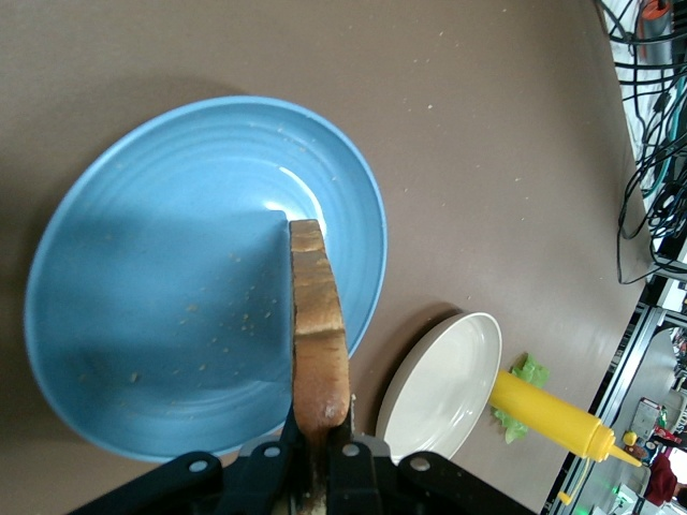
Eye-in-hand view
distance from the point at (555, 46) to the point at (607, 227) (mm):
444
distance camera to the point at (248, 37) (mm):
205
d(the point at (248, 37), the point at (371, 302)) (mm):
183
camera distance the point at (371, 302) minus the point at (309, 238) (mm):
114
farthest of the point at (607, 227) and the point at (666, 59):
point at (607, 227)
